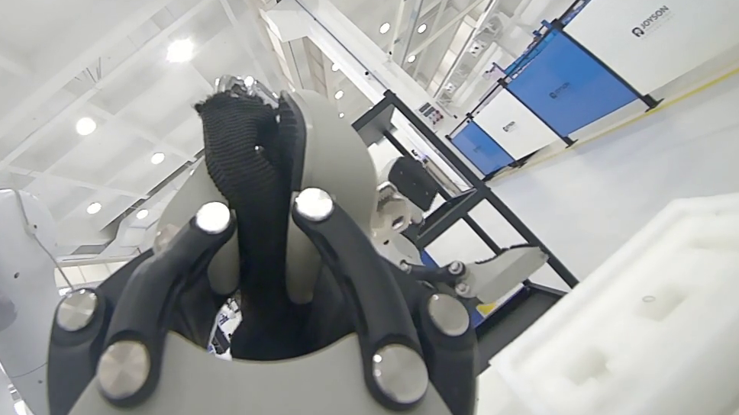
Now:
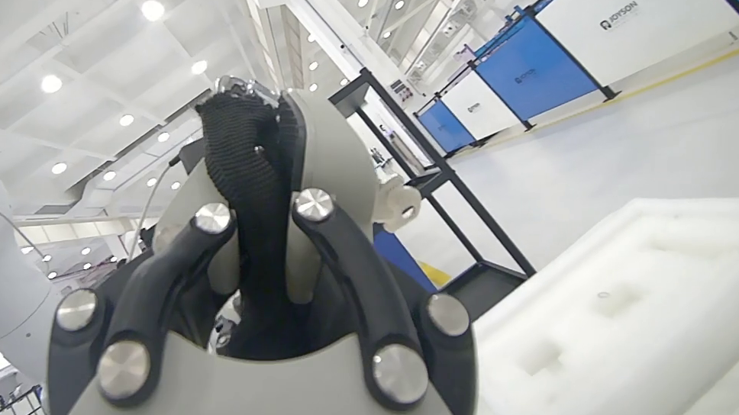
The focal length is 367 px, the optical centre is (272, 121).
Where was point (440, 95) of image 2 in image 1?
[472, 116]
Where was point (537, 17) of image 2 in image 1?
[566, 30]
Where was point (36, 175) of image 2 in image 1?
[72, 215]
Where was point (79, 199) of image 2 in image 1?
[113, 238]
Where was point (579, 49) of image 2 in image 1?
[612, 58]
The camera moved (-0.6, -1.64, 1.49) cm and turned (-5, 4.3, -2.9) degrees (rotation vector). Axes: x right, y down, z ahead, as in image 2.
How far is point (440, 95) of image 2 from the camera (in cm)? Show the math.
Same point in image 1: (472, 116)
Lens distortion: small
Without the rotation = (472, 116) rotated by (5, -4.3, 2.9) degrees = (439, 94)
Parallax in x = 439 - 440 = -1 px, too small to triangulate
Depth by eye ~ 514.8 cm
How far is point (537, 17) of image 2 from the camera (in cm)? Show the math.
Same point in image 1: (566, 30)
Lens distortion: too large to triangulate
Depth by eye ~ 331.4 cm
